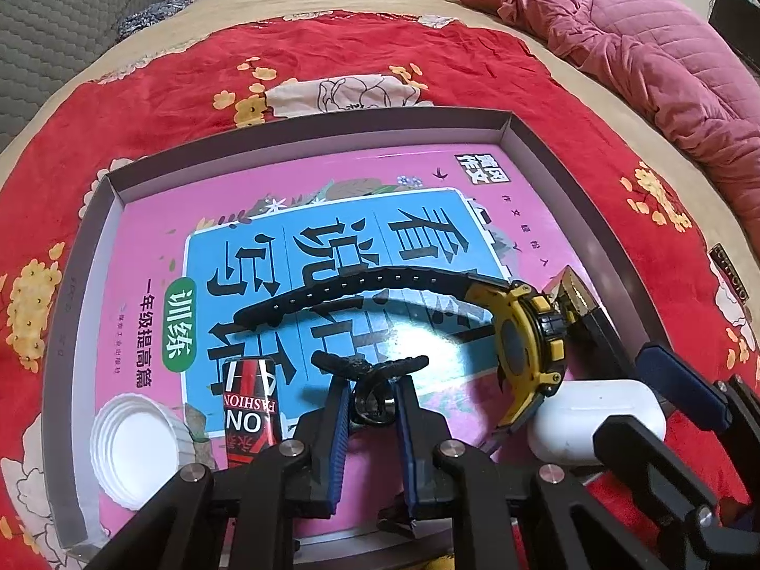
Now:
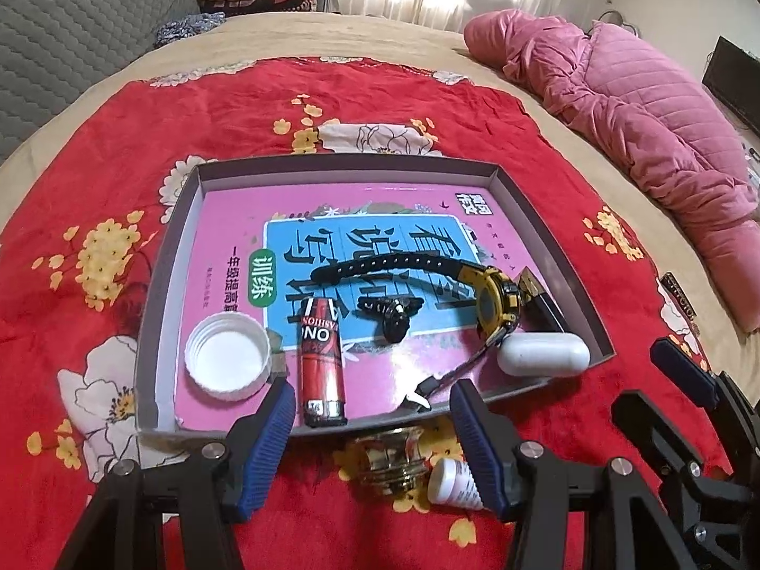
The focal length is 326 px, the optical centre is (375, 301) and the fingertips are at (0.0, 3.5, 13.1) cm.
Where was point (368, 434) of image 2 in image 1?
out of view
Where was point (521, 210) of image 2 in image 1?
[548, 174]
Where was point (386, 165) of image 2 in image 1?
[355, 127]
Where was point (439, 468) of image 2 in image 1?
out of view
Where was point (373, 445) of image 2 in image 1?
out of view
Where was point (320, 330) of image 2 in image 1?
[247, 415]
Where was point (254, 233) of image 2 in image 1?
[173, 254]
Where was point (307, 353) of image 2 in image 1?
[231, 452]
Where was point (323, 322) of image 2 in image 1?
[251, 401]
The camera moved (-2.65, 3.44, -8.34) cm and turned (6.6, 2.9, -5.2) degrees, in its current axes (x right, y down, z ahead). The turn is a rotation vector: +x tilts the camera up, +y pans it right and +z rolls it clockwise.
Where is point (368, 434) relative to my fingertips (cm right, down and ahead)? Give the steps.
Same point in image 1: out of view, so can't triangulate
Depth ≈ 14.8 cm
Right of the camera ≈ -0.3 cm
Down from the camera ≈ 6.4 cm
Offset = (right, down, depth) - fingertips = (-0.3, 6.4, 14.8) - (0.0, 3.5, 13.1) = (-0.3, 2.9, 1.7) cm
Is that point where the fingertips would close? no
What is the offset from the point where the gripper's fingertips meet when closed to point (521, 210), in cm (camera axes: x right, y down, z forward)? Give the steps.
Same point in image 1: (548, 174)
Lens distortion: too large to triangulate
Depth ≈ 28.5 cm
Right of the camera ≈ 14.2 cm
Down from the camera ≈ -8.8 cm
Offset = (right, down, depth) - fingertips = (14.2, -8.8, 28.5) - (0.0, 3.5, 13.1) = (14.2, -12.3, 15.4) cm
Is that point where the fingertips would close? no
